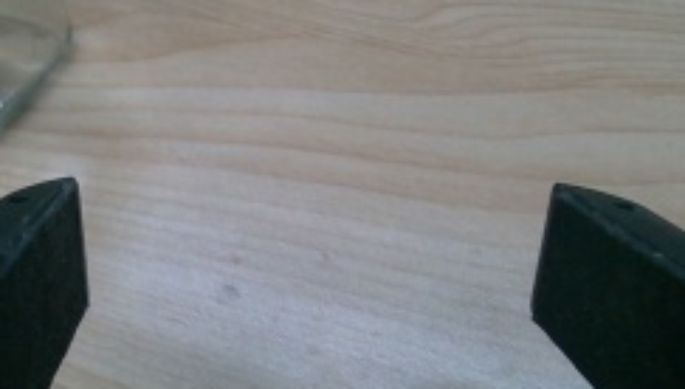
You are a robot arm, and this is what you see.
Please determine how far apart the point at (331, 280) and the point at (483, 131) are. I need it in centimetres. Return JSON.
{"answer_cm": 6.3}
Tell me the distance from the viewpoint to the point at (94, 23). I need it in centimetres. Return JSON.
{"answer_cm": 19.7}
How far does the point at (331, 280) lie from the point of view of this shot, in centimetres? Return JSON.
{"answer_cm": 14.5}
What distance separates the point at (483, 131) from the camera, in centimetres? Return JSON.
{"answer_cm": 17.5}
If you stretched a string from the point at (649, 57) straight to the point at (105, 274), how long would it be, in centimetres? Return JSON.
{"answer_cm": 16.8}
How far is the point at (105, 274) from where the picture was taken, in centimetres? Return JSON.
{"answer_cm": 14.3}
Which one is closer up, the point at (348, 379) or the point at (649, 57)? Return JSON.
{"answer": "point at (348, 379)"}
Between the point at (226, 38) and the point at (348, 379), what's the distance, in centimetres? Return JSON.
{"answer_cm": 11.6}
